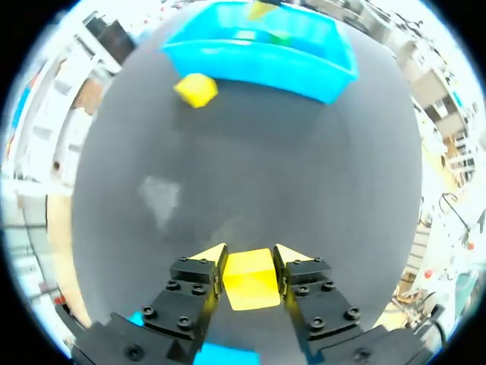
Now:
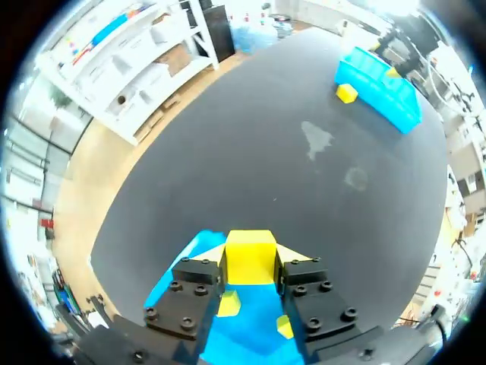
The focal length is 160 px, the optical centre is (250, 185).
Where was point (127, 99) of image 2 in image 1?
[61, 162]
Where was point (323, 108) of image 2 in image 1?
[161, 139]
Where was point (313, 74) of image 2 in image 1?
[156, 83]
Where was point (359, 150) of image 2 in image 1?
[222, 189]
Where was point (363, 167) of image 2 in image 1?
[234, 216]
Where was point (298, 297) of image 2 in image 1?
on the gripper
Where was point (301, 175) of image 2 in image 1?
[155, 256]
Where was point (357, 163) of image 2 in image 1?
[221, 213]
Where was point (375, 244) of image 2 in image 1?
hidden
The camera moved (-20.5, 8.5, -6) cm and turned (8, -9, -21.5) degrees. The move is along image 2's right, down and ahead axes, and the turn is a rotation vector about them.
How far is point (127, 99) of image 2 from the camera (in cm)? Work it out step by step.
Same point in image 1: (61, 162)
Lens distortion: too large to triangulate
Depth by eye: about 80.3 cm
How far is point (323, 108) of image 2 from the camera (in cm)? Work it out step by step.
Same point in image 1: (161, 139)
Lens distortion: too large to triangulate
Depth by eye: about 26.4 cm
